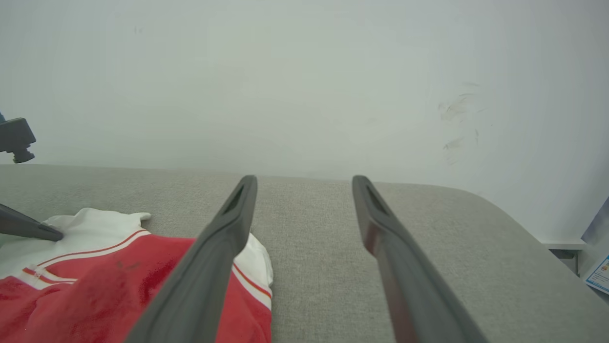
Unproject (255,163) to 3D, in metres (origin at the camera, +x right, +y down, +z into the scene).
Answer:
(-0.130, -0.022, 0.630)

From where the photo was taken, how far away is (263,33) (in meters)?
0.496

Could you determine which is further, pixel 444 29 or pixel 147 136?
pixel 147 136

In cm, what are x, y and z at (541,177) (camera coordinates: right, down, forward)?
(63.8, 1.7, 62.1)

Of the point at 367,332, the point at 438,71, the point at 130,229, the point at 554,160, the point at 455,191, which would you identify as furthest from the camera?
the point at 554,160

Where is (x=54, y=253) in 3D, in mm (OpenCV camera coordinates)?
(-268, 89, 240)

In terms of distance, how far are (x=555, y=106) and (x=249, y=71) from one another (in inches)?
28.27

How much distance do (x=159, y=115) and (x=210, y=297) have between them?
25.30 inches

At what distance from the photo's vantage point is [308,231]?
0.299 meters

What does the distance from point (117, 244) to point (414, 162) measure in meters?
0.617

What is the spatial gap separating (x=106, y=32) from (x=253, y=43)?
335mm

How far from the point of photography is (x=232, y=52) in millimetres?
513

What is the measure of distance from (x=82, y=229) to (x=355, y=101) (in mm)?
531

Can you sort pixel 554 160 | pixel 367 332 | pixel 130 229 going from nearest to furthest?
1. pixel 367 332
2. pixel 130 229
3. pixel 554 160

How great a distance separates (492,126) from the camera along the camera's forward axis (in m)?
0.566

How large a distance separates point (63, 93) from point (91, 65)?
12.1 centimetres

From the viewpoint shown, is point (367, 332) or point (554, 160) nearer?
point (367, 332)

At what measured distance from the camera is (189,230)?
0.287 meters

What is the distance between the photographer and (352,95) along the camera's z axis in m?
0.546

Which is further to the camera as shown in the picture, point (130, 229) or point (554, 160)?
point (554, 160)

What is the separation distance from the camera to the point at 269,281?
0.207 m

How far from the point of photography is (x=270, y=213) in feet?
1.078

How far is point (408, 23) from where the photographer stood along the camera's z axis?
0.479 metres
